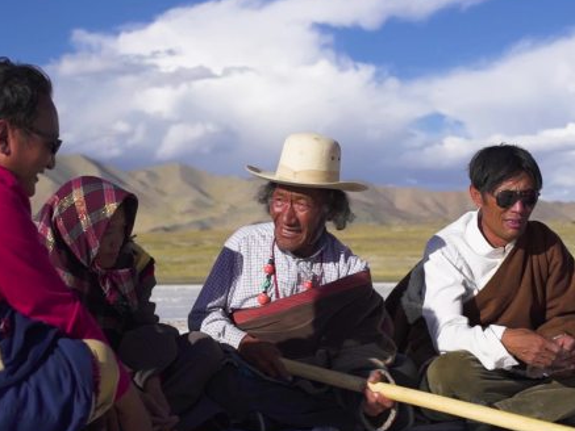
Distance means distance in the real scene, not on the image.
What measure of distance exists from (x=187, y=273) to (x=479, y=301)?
1782cm

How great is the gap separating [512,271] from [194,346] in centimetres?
142

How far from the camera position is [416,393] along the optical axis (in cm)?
370

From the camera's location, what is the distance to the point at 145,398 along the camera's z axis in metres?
3.73

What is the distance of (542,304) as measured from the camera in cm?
448

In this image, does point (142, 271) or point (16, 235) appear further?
point (142, 271)

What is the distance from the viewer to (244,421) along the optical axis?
4.26 m

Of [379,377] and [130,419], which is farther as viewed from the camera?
[379,377]

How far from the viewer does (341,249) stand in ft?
14.7

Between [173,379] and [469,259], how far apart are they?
4.58ft

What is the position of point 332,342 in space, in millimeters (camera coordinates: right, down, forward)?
(192, 545, 4372)

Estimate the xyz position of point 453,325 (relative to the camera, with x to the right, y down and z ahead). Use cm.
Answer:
(69, 46, 426)

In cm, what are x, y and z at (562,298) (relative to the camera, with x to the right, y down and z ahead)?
(118, 36, 442)

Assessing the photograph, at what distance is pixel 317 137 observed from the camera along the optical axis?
4486 mm

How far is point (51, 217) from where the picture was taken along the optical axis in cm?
386

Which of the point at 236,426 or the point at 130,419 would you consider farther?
the point at 236,426

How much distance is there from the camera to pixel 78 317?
2.98 m

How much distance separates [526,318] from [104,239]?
184 centimetres

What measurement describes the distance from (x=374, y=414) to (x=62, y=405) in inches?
59.8

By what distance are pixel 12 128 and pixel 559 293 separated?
8.32 ft

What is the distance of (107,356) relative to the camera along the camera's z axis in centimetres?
298
